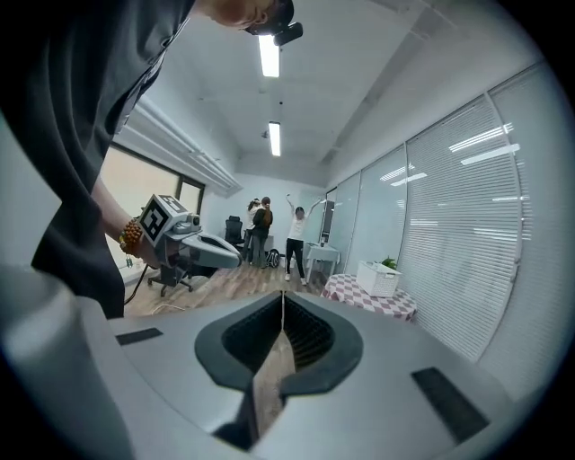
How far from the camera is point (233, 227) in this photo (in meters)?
3.935

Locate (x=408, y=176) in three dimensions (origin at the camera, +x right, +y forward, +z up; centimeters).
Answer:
(142.9, 120.8, 58.8)

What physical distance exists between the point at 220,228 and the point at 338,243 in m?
3.584

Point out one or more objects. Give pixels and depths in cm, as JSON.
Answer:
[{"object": "basket", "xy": [376, 278], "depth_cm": 88.6}, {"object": "table", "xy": [373, 304], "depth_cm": 78.1}]

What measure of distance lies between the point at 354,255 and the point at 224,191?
4.054 meters

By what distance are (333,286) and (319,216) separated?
11.853ft

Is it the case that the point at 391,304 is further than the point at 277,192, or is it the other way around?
the point at 277,192

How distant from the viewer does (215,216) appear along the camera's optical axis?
3811mm

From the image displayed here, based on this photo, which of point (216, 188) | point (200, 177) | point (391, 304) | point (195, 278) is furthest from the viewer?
point (216, 188)

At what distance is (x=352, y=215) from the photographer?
2481mm

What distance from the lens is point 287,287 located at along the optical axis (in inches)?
96.67

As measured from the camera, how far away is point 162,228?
0.546 ft

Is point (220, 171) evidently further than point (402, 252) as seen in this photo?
Yes

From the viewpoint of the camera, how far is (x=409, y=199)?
119.4cm

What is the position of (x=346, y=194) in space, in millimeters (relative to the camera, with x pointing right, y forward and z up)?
(1371, 2876, 735)

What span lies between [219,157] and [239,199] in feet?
4.954

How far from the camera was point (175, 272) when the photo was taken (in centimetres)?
19.8

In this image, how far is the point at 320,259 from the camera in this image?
2724 mm
